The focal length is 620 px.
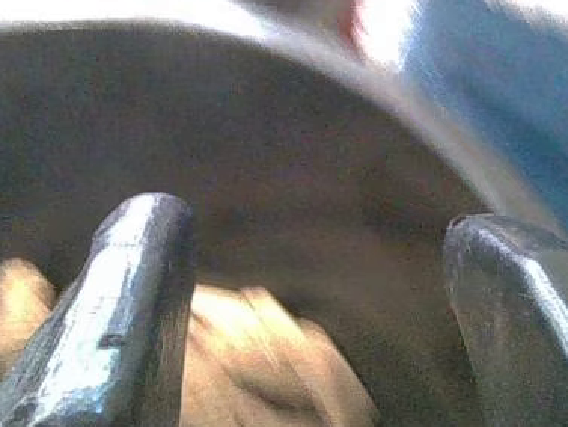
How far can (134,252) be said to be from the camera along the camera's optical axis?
0.246 feet

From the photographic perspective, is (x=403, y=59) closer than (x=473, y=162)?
No

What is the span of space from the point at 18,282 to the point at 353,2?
0.743ft

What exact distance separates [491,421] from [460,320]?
0.67 inches

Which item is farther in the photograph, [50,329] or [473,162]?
[473,162]

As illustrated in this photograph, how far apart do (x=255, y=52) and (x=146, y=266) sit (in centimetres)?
10.6

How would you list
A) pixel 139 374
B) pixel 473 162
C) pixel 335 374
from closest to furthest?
pixel 139 374
pixel 473 162
pixel 335 374

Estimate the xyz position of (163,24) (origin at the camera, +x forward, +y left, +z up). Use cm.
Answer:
(17.1, 3.4, 5.4)

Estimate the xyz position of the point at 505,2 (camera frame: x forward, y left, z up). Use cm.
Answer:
(19.7, -7.2, 6.9)

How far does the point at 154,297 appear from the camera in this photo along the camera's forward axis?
6.9cm

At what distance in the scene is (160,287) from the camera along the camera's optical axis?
0.071 metres

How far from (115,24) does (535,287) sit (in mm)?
143

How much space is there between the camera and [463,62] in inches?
9.36

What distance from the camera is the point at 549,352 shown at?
0.227ft

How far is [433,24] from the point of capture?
250 mm

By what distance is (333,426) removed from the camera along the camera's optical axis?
233 millimetres

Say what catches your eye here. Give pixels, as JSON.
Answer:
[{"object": "tan garment", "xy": [250, 408]}]

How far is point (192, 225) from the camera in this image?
95mm
